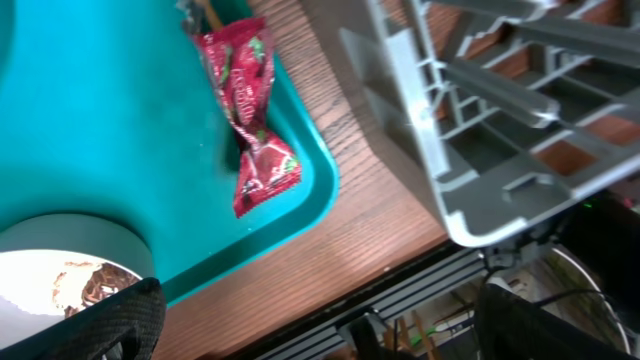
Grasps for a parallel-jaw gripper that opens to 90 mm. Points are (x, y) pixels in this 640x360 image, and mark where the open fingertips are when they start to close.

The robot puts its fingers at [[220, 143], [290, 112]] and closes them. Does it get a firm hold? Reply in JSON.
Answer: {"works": true}

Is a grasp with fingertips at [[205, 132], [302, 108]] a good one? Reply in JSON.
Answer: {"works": true}

